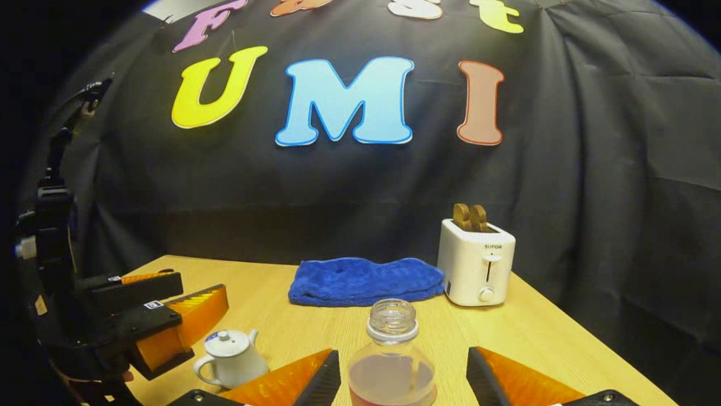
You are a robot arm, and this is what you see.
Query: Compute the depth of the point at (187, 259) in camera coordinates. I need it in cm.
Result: 64.7 centimetres
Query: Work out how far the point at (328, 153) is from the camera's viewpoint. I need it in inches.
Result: 24.6 inches
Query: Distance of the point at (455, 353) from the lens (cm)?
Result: 29.5 centimetres
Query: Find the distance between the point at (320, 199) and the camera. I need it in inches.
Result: 24.9 inches
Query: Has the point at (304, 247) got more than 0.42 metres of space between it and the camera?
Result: yes
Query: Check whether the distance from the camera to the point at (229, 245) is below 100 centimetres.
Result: yes
